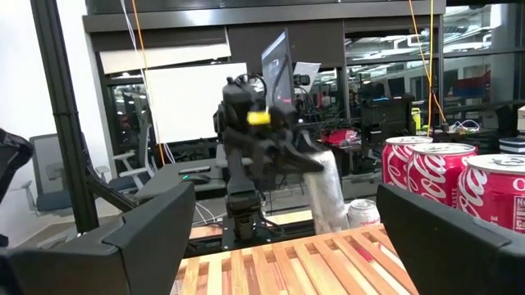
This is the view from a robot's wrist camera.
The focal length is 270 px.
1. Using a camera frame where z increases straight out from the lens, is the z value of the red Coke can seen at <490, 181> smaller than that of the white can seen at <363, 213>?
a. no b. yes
b
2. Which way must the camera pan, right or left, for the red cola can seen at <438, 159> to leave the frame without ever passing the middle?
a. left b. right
a
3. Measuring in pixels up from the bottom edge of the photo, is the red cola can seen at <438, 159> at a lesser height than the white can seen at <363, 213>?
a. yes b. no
b
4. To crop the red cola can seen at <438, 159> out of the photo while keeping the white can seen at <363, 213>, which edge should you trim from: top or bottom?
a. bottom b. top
b
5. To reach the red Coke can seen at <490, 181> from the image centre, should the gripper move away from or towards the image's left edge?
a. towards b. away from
b
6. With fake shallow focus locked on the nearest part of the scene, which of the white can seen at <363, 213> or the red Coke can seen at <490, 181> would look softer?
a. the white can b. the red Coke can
a
